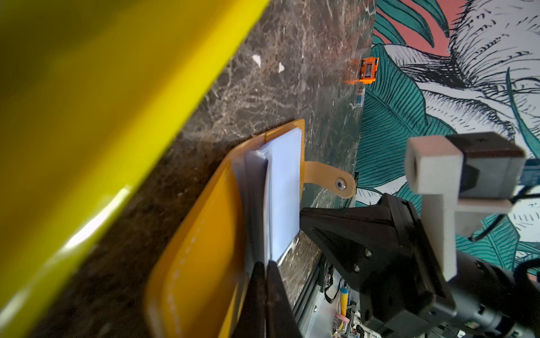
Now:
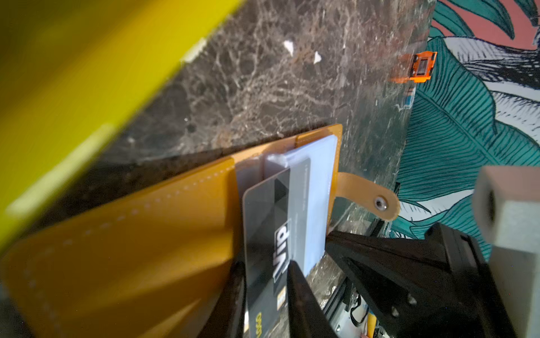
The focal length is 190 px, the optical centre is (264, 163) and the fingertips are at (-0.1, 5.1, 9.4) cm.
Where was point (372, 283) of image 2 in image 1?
[337, 249]
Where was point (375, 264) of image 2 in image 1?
[339, 229]
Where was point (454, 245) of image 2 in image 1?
[396, 207]
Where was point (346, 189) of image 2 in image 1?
[312, 175]
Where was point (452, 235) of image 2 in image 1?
[395, 200]
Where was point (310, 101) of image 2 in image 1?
[277, 105]
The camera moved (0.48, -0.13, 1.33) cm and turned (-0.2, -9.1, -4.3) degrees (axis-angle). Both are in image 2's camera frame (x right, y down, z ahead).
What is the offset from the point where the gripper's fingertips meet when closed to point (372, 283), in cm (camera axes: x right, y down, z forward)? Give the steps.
In image 1: (337, 249)
Lens distortion: small, but non-square pixels can throw off triangulation
Estimated depth ≈ 15.6 cm
Right of the camera ≈ 8.9 cm
Down from the camera ≈ 9.3 cm
Offset = (right, down, depth) − fingertips = (8.9, 9.3, 15.6) − (-0.1, 5.1, 9.4) = (9.0, 4.2, 6.2) cm
Is that point where the fingertips would close? no
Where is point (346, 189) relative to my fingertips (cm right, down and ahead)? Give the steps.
In image 1: (312, 175)
Lens distortion: small
Corrected for the turn = (312, 175) rotated by (0.2, 9.1, 4.3) degrees = (345, 180)
Parallax in y = 180 − 189 = -9 px, too small to triangulate
Estimated depth ≈ 15.5 cm
Right of the camera = (x − centre x) × depth ÷ focal length = (346 − 264) × 15.5 ÷ 190 = 6.7 cm
Down from the camera = (y − centre y) × depth ÷ focal length = (189 − 163) × 15.5 ÷ 190 = 2.1 cm
Offset = (right, down, depth) − fingertips = (6.7, 2.1, 15.5) − (-0.1, 5.1, 9.4) = (6.8, -3.0, 6.1) cm
Is that point where the fingertips would close? no
